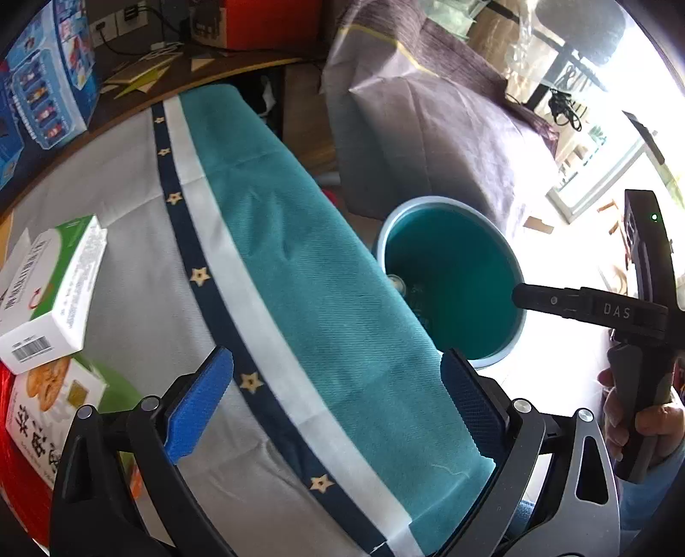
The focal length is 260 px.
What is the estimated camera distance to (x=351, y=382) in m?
0.178

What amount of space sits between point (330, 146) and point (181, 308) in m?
0.598

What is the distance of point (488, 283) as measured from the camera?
37.6 centimetres

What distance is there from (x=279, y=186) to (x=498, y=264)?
13.01 inches

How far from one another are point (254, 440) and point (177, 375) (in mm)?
72

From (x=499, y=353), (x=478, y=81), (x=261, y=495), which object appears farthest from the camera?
(x=478, y=81)

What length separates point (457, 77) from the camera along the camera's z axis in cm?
43.4

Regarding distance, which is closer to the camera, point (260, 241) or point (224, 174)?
point (260, 241)

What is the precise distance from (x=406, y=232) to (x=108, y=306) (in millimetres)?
382

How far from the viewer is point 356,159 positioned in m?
0.477

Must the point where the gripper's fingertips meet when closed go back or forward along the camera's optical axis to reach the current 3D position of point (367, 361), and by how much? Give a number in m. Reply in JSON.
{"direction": "forward", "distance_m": 0.055}

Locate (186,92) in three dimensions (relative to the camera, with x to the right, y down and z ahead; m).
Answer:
(-0.232, -0.291, 0.287)

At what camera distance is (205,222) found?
208 millimetres

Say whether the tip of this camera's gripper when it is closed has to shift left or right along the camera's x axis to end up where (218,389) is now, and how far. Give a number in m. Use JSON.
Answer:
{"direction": "left", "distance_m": 0.047}

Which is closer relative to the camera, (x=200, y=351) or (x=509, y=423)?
(x=509, y=423)

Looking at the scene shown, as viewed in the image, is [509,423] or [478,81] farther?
[478,81]

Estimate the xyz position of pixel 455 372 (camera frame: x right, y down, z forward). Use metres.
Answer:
(0.049, 0.038, 0.094)

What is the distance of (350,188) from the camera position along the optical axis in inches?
21.38

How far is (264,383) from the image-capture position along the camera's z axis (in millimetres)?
167

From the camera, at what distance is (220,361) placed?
9.8 cm

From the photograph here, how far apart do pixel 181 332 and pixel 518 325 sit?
373 mm

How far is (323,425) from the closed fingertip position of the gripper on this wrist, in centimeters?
7.5

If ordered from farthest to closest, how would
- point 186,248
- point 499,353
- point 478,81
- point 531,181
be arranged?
point 478,81 > point 531,181 > point 499,353 > point 186,248

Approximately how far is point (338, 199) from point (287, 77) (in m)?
0.405

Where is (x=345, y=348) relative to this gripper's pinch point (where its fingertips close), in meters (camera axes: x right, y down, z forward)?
(0.008, 0.016, 0.056)

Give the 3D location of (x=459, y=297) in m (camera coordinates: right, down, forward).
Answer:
(0.228, 0.036, 0.443)

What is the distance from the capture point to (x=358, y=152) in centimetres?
46.1
